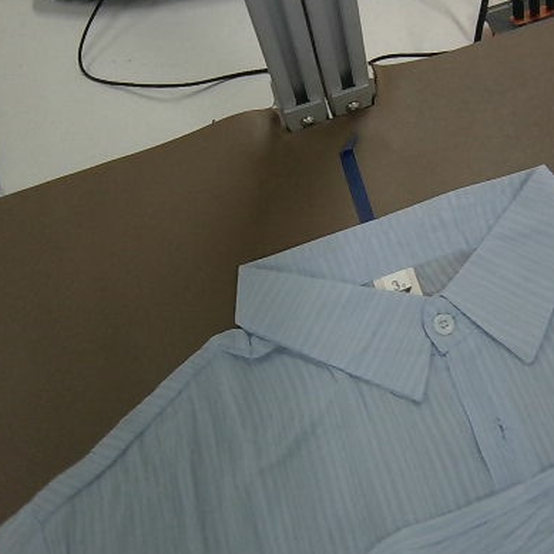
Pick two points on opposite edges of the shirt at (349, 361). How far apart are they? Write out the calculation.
Physical size ≈ 17.9 cm
Edge pixels: (287, 251), (436, 515)
Size in pixels = √((436 - 287)² + (515 - 251)²) = 303 px
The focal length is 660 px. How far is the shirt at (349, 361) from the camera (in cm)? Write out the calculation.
Depth = focal length · physical size / size in pixels = 660 · 17.9 / 303 = 39.0 cm
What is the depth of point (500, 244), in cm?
40.2
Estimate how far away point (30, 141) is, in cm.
63.5
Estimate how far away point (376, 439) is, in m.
0.361
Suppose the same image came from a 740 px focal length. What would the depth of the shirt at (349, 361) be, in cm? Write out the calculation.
Depth = focal length · physical size / size in pixels = 740 · 17.9 / 303 = 43.7 cm
